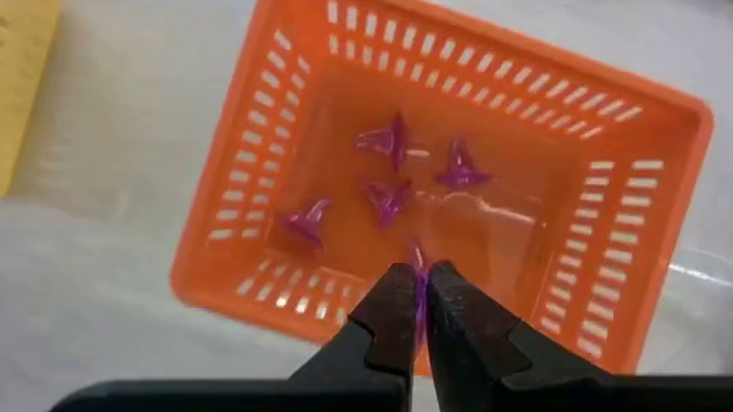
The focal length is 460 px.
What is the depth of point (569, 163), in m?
0.201
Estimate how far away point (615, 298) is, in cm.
16.2
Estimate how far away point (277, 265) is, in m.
0.190
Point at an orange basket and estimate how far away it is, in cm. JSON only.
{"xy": [642, 227], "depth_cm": 16.0}
